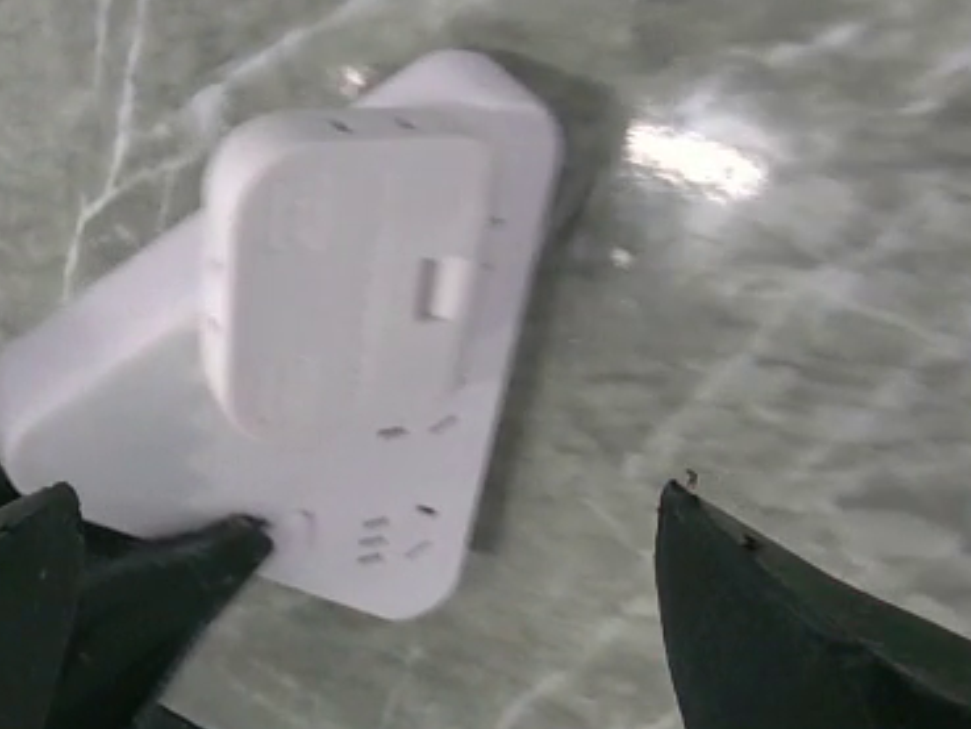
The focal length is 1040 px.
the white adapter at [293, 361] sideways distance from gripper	Left 15 mm
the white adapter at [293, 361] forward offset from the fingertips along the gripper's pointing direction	50 mm
